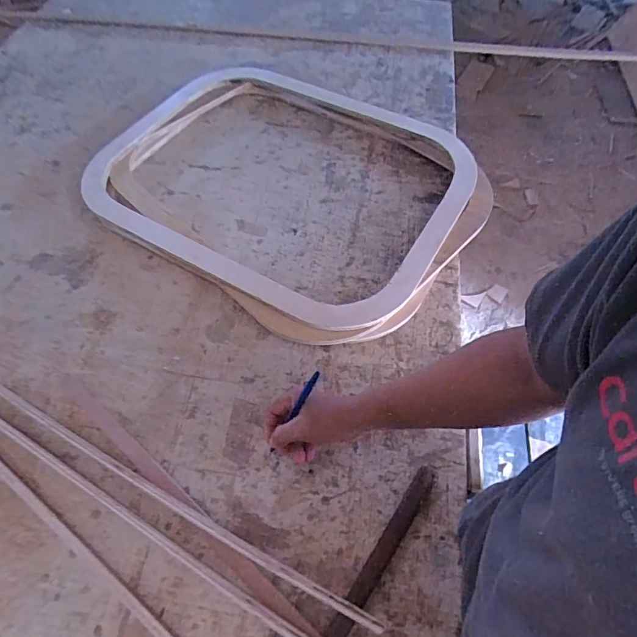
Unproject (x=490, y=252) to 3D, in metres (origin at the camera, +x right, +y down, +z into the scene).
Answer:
(0.688, -0.264, 1.727)

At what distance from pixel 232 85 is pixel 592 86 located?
173.9cm

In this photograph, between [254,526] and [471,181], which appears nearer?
[254,526]

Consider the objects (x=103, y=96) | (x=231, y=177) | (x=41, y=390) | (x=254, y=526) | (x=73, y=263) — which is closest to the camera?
(x=254, y=526)

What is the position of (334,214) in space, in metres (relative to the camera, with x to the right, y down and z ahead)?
(0.030, -0.196, 0.815)

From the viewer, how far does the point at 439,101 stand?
972 mm

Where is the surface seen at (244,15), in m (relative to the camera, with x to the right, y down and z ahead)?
(-0.205, -0.844, 1.205)

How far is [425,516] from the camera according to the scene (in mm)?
547

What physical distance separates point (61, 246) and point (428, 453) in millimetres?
712

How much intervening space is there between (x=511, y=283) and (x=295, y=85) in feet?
3.586

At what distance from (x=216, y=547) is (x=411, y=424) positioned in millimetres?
281

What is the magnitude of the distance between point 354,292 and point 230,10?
3.324 feet

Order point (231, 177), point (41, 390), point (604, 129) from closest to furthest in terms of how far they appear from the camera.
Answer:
point (41, 390), point (231, 177), point (604, 129)

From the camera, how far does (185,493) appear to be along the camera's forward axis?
564 mm

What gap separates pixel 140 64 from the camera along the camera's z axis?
42.64 inches

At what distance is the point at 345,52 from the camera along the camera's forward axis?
1.114m

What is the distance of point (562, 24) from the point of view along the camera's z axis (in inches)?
78.94

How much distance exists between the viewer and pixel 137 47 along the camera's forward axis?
112.5 centimetres

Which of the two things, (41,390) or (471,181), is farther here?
(471,181)

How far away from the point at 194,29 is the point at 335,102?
522 mm

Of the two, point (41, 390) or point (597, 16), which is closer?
point (41, 390)

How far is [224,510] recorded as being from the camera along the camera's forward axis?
55.5 cm

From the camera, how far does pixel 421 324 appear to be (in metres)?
0.692
